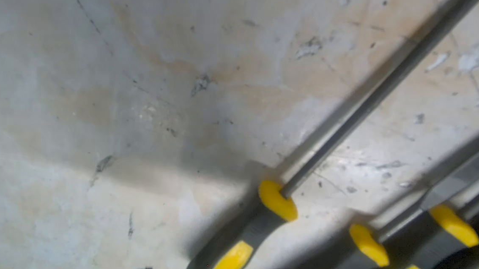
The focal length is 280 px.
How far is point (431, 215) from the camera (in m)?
0.106
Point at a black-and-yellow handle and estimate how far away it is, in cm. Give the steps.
Pixel: (223, 257)
Edge pixels: (222, 228), (250, 257)
Size in pixels = √((250 − 222)² + (257 − 228)²) = 40 px
Actual size ≈ 1.6 cm
Depth = focal length × actual size / size in pixels = 280 × 1.6 / 40 = 11.2 cm
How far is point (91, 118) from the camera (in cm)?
10.9
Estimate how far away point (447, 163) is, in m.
0.103
